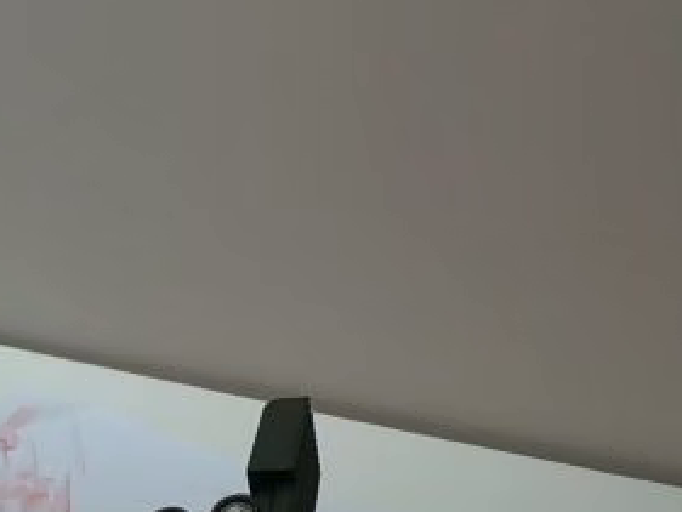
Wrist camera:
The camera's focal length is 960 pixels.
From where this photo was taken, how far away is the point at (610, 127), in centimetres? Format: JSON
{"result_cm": 38.9}
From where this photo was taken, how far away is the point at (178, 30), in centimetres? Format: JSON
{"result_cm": 45.8}
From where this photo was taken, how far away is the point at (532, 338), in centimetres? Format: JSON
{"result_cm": 45.9}
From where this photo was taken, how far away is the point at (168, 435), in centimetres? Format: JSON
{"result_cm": 51.8}
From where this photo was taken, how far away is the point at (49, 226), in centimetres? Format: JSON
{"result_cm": 55.9}
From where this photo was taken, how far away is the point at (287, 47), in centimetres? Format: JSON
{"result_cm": 43.8}
